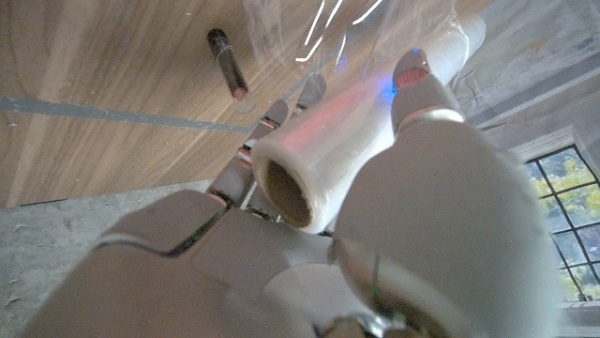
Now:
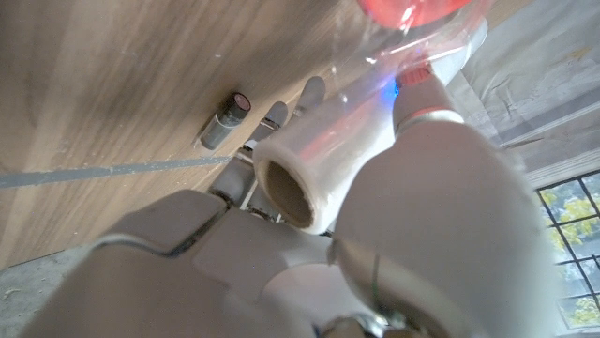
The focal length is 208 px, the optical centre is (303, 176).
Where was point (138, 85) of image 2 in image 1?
[126, 31]
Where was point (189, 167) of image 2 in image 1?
[176, 127]
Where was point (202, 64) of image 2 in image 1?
[177, 19]
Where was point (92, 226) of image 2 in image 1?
[91, 177]
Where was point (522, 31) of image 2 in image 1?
[487, 25]
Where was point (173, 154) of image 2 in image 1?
[160, 108]
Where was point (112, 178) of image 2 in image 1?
[108, 123]
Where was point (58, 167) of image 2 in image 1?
[64, 100]
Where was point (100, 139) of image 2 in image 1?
[98, 78]
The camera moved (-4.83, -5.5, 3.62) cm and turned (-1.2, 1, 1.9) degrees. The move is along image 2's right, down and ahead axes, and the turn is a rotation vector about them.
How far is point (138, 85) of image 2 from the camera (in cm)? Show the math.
Same point in image 1: (126, 31)
Lens distortion: small, but non-square pixels can throw off triangulation
Estimated depth ≈ 12.5 cm
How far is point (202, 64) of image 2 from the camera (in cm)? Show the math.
Same point in image 1: (177, 19)
Lens distortion: small, but non-square pixels can throw off triangulation
Estimated depth ≈ 13.5 cm
